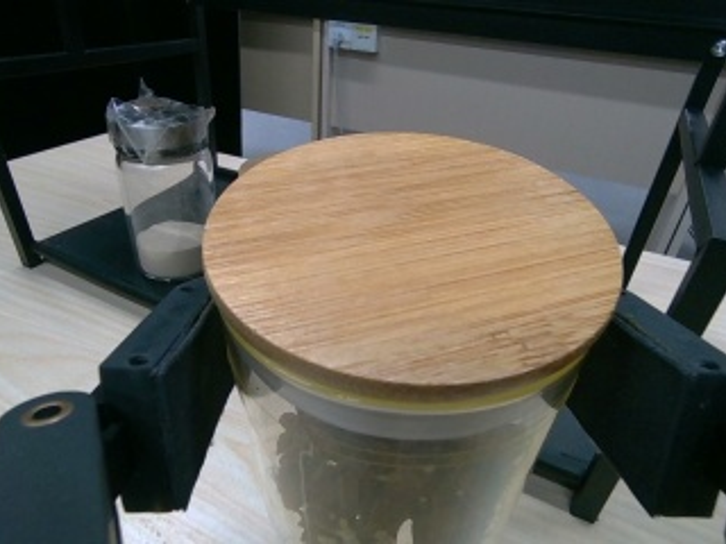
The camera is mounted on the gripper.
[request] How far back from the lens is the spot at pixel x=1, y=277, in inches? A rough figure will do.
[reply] 13 in
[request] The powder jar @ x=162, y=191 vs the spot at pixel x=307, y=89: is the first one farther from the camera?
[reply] no
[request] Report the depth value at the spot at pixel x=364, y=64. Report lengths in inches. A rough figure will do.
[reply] 64 in
